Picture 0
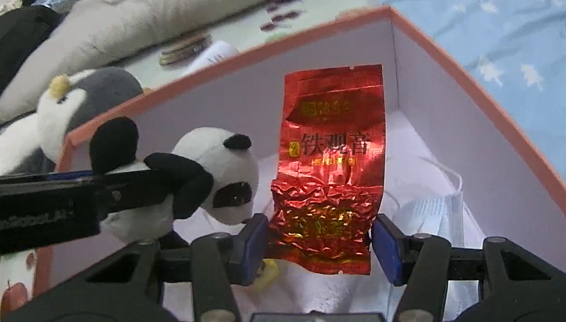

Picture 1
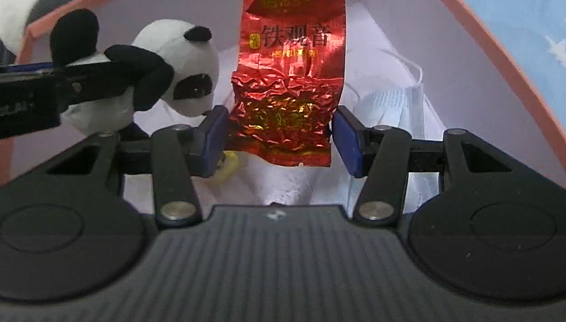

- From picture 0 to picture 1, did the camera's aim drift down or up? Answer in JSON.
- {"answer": "down"}
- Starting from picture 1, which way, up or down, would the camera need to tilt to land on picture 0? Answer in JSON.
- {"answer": "up"}
